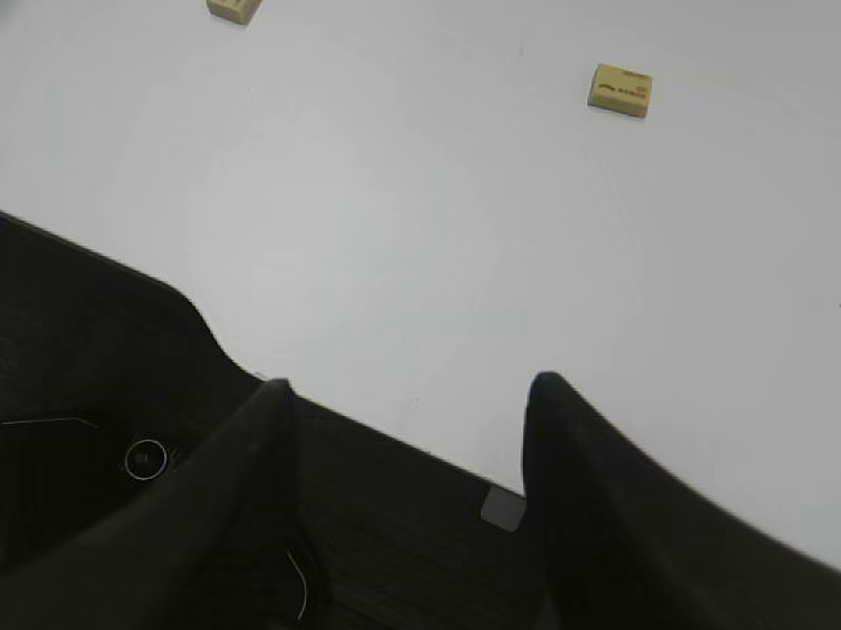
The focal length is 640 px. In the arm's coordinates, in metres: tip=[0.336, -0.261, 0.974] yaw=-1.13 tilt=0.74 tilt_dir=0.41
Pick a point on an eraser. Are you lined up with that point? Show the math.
Eraser: at (620, 91)
Spot straight below the gripper: (390, 489)
Gap right in the picture: about 0.123 m
Gap up in the picture: about 0.203 m
Picture right, in the arm's axes = (cos(yaw), sin(yaw)) = (cos(-1.13), sin(-1.13)) = (0.427, -0.904)
Picture up, in the arm's axes = (-sin(yaw), cos(yaw)) = (0.904, 0.427)
Move = gap right * picture right + gap up * picture up = 0.123 * (0.427, -0.904) + 0.203 * (0.904, 0.427) = (0.236, -0.025) m
New position = tip + move = (0.336, -0.261) + (0.236, -0.025) = (0.572, -0.286) m
Distance to move = sqrt(0.236^2 + (-0.025)^2) = 0.237 m
Lined up (within 0.02 m)? 0.237 >= 0.02, so no
